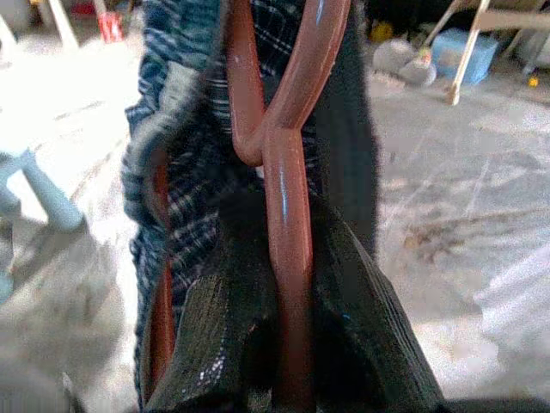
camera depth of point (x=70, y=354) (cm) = 81.5
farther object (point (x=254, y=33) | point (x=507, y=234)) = point (x=507, y=234)
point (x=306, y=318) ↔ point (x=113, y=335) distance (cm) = 93.1
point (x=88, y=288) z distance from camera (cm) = 93.1
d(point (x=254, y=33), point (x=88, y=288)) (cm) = 101.4
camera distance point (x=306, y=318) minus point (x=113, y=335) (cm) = -78.5
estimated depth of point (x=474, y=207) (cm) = 115.5
